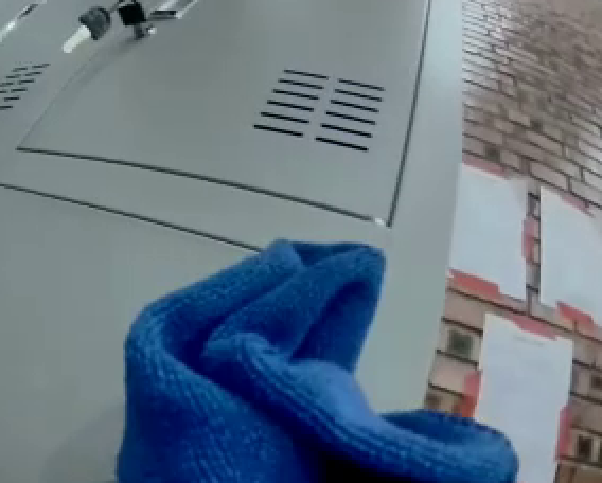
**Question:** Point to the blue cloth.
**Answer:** (272,433)

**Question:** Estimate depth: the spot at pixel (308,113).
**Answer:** 0.184 m from the camera.

